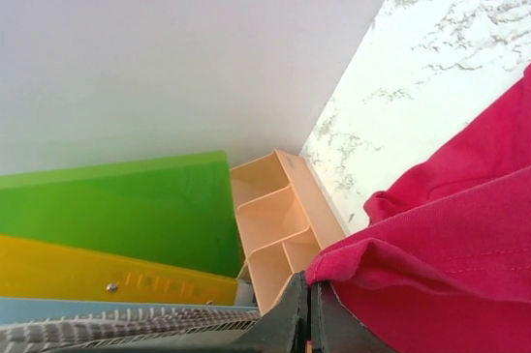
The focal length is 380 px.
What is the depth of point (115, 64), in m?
0.401
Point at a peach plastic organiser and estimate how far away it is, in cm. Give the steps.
Position in the image: (287, 222)
Opposite edges: (242, 243), (329, 207)
Size in the image = √((329 − 242)² + (243 − 207)²) = 94 px
True size ≈ 10.7 cm
Depth = focal length × true size ÷ size in the image = 380 × 10.7 ÷ 94 = 43.3 cm
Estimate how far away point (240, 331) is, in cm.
33.7
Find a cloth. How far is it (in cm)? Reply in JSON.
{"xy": [485, 255], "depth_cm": 17.5}
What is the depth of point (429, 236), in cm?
16.5
